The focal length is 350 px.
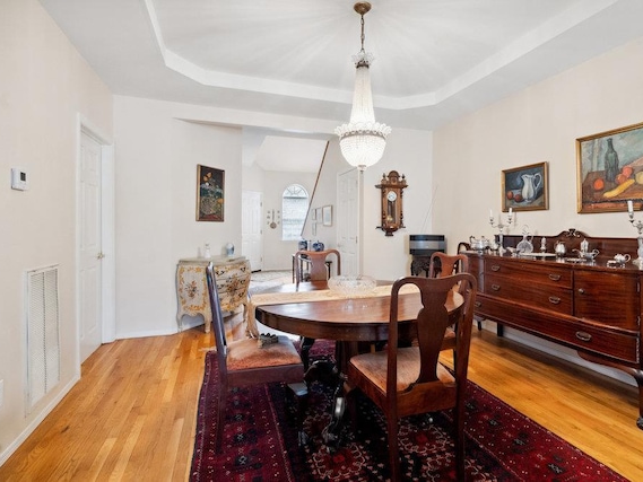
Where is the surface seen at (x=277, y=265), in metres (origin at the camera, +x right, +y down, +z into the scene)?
(-1.22, 0.70, 9.81)

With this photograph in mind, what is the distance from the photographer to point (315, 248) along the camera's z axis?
701cm

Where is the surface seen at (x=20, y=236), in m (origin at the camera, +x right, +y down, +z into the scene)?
(-1.66, -0.02, 2.01)

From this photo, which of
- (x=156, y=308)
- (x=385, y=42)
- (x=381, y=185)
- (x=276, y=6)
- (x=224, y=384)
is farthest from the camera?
(x=381, y=185)

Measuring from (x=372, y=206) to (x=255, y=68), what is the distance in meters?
2.23

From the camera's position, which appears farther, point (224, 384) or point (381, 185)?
point (381, 185)

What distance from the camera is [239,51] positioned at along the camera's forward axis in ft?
10.4

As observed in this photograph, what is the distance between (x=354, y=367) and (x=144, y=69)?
3.12 m

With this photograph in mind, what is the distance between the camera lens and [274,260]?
979 centimetres

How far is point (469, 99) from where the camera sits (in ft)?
12.5

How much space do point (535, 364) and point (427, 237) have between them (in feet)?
6.68

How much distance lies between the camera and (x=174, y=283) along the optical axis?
13.1 ft

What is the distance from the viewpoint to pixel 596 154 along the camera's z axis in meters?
2.75

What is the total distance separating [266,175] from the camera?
32.0 feet

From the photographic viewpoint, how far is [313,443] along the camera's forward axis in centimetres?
188

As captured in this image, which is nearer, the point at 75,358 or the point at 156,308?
the point at 75,358

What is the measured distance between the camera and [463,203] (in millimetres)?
4301

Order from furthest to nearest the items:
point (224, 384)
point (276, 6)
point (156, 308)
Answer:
point (156, 308) → point (276, 6) → point (224, 384)

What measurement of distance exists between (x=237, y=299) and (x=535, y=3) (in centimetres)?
388

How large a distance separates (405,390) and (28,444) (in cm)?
205

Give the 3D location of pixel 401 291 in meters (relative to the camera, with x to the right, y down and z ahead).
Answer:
(0.55, 0.35, 2.37)

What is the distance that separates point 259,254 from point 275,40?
701 centimetres

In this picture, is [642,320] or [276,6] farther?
[276,6]
